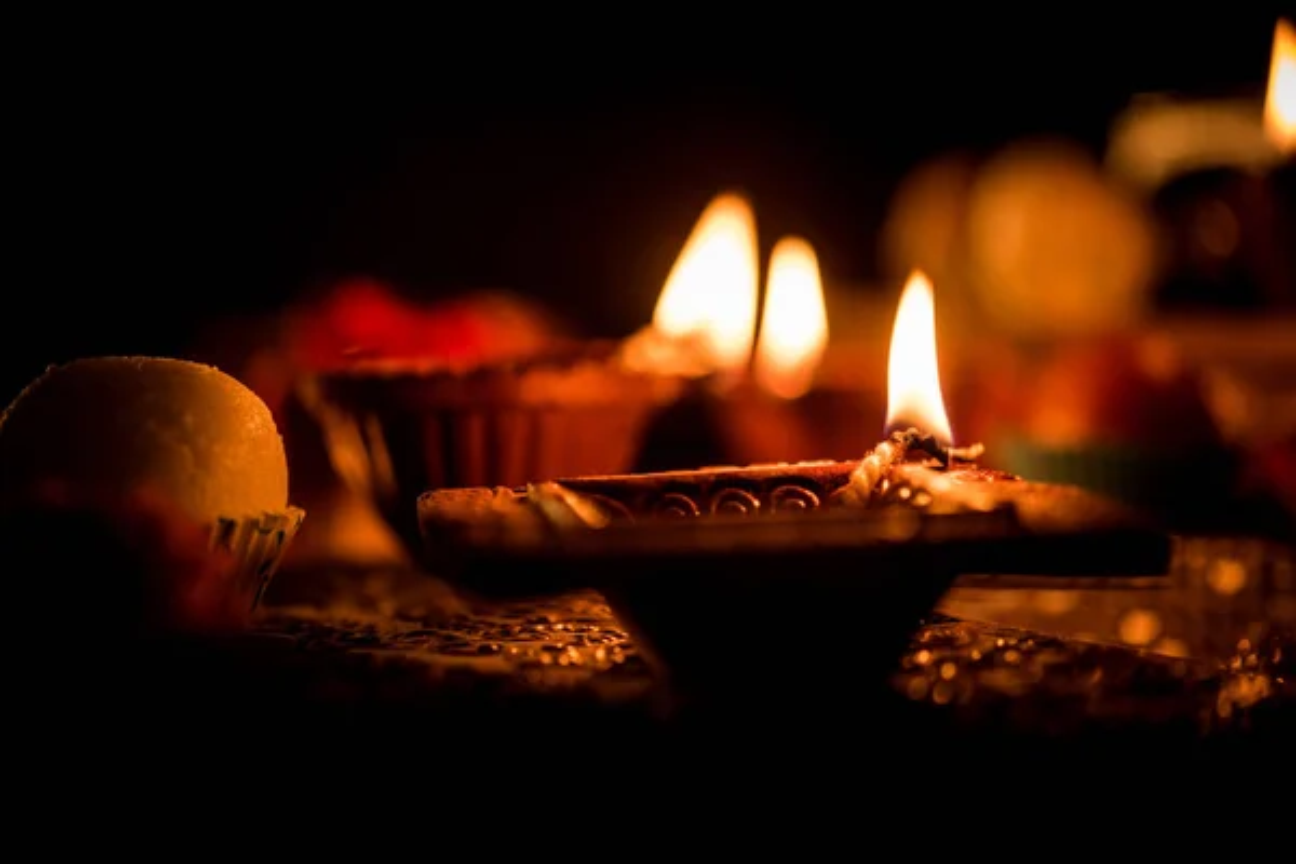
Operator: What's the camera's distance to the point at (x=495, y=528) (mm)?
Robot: 242
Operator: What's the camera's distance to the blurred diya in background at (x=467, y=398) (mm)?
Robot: 346
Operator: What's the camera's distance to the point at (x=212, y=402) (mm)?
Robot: 292
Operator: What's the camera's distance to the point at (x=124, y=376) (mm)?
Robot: 290
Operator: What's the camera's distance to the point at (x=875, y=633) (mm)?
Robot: 264
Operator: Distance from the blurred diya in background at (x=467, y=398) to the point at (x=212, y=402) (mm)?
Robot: 63
